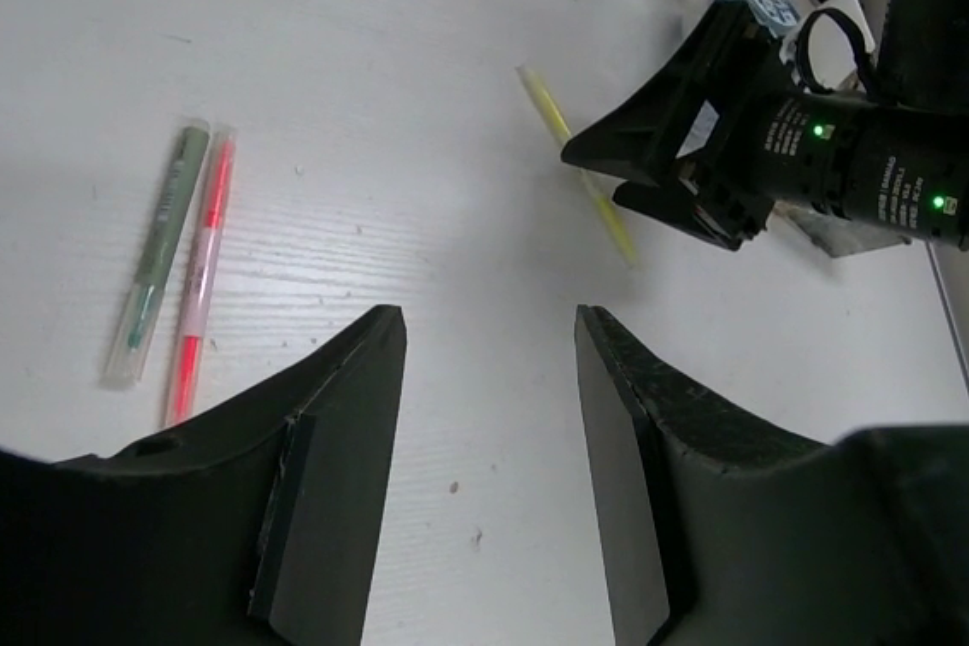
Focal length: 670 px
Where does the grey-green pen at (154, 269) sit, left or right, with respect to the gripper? left
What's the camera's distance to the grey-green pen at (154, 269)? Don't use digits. twenty-eight centimetres
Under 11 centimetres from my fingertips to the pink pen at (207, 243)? no
